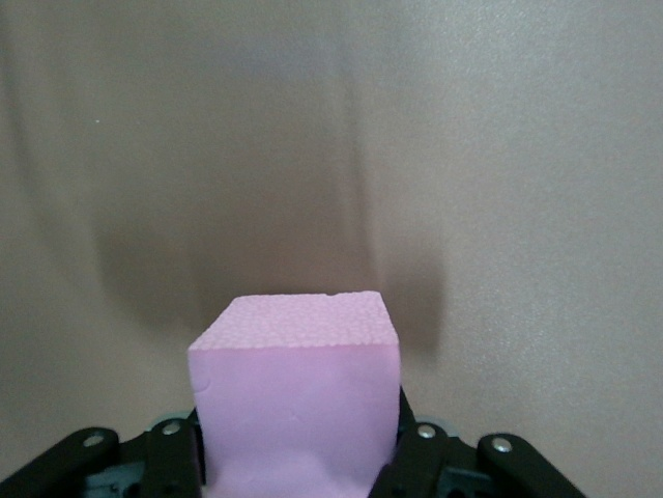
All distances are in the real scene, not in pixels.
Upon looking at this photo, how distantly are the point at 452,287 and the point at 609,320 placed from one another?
59 mm

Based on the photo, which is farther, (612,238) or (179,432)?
(612,238)

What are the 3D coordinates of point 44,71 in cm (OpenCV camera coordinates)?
(-12.7, -8.0, 17.4)

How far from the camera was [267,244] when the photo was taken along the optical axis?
0.557 ft

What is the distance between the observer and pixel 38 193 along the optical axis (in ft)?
0.602

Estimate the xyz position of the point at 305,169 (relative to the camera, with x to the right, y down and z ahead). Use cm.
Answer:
(-1.2, -3.4, 16.2)

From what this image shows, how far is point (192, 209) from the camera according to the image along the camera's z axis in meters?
0.173

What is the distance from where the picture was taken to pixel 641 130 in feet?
0.463

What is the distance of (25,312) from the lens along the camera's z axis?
194 mm

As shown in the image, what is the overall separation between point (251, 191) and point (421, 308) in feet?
0.278

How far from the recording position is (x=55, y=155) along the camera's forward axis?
0.179 m

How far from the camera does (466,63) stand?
0.483 ft

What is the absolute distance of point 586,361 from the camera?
15.4cm

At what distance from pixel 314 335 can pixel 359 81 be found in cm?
9.9

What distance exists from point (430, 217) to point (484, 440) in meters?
0.082

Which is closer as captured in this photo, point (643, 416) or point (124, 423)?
point (643, 416)

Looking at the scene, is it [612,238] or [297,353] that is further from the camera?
[612,238]

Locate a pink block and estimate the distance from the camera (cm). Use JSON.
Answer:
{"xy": [295, 389], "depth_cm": 11.0}
